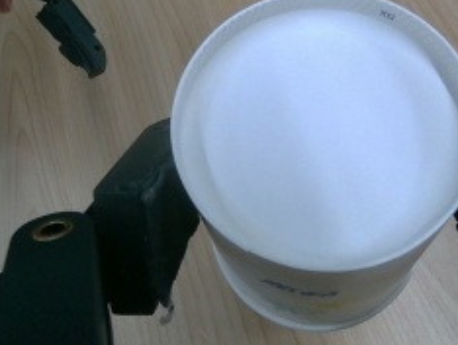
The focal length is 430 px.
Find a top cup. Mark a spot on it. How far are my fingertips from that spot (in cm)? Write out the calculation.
Where the fingertips would meet: pixel (320, 145), depth ≈ 11.2 cm
Top cup: pixel (323, 144), depth ≈ 7.9 cm
Ahead = object depth − fingertip depth = 7.9 − 11.2 = -3.3 cm
Right of the fingertips ≈ -0.2 cm
Down from the fingertips ≈ -0.2 cm
Distance = √(ahead² + right² + down²) = √((-3.3)² + (-0.2)² + (-0.2)²) = 3.3 cm
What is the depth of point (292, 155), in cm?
7.8
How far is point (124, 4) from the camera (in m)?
0.324
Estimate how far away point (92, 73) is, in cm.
21.3
